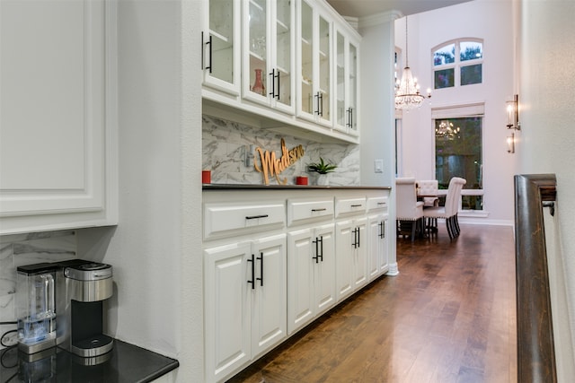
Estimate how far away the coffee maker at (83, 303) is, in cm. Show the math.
Endpoints: (86, 260), (86, 358)
Physical span ≈ 34.2 cm
Span in the image = 358 − 260 = 98 px
Focal length ≈ 360 px
Depth = focal length × physical span ÷ span in the image = 360 × 34.2 ÷ 98 = 125.6 cm
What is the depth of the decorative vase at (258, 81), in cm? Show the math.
Endpoints: (258, 68), (258, 94)
Physical span ≈ 16.9 cm
Span in the image = 94 − 68 = 26 px
Depth = focal length × physical span ÷ span in the image = 360 × 16.9 ÷ 26 = 234.0 cm
